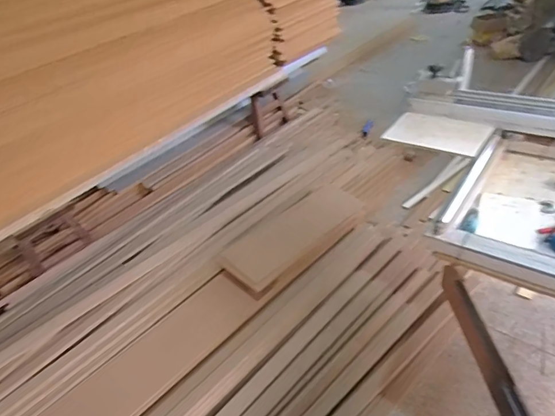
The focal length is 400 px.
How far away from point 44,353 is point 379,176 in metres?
1.778

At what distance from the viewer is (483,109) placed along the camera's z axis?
4.015ft

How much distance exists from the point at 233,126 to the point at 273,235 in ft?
3.660

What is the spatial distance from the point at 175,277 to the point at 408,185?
136.2 cm

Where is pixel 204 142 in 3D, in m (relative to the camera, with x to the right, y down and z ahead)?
(-0.454, -0.406, 2.521)

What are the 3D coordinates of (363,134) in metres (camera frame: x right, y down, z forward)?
(0.582, -0.496, 2.705)

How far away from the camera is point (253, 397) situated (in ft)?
4.198

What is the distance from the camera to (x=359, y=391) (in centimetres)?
134.9

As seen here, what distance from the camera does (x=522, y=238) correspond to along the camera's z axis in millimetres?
924

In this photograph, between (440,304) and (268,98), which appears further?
(268,98)

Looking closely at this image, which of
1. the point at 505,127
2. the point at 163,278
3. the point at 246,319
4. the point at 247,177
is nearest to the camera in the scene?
the point at 505,127

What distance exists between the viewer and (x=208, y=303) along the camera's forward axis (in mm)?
1559

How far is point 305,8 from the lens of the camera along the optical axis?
2.579 metres

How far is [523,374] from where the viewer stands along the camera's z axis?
1.374m

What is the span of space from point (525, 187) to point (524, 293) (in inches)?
27.83

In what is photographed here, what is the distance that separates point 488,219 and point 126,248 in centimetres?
153.5

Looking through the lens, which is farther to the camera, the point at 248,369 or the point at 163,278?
the point at 163,278

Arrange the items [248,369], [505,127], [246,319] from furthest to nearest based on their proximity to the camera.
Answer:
[246,319]
[248,369]
[505,127]

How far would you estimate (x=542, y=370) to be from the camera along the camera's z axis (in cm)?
136.1

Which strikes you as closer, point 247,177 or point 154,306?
point 154,306

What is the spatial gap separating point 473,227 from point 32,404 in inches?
56.80

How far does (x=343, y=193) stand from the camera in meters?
1.985

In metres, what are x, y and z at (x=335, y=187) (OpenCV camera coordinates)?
(0.299, -0.102, 2.033)
